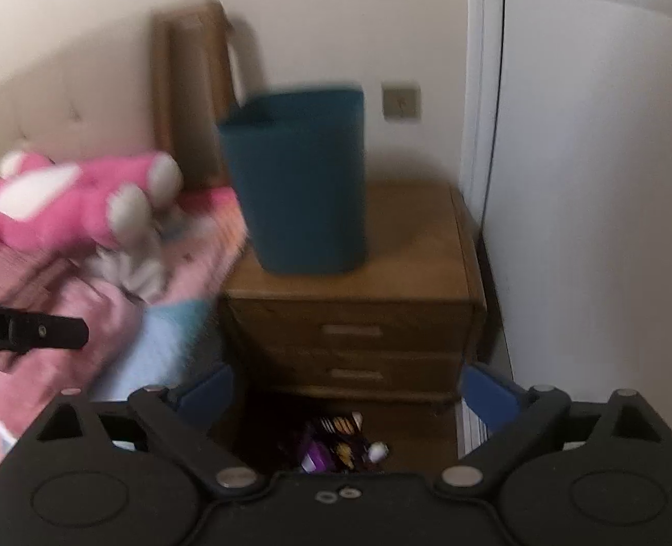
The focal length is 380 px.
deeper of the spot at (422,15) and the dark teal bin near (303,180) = the spot at (422,15)
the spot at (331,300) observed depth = 25.4 inches
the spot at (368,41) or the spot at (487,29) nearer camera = the spot at (487,29)
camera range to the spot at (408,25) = 26.4 inches
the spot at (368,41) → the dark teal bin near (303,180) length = 16.5 inches
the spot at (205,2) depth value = 23.4 inches
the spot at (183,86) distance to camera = 28.9 inches
